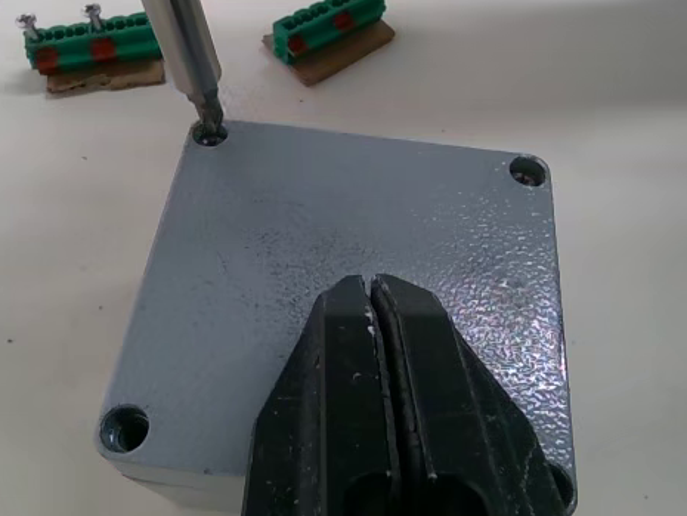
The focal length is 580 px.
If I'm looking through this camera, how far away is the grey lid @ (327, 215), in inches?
4 inches
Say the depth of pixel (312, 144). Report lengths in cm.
12 centimeters
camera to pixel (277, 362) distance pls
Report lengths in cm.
10 centimeters
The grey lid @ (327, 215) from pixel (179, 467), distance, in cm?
5 centimeters
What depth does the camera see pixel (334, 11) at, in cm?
20 centimeters
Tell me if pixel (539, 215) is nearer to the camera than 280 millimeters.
yep
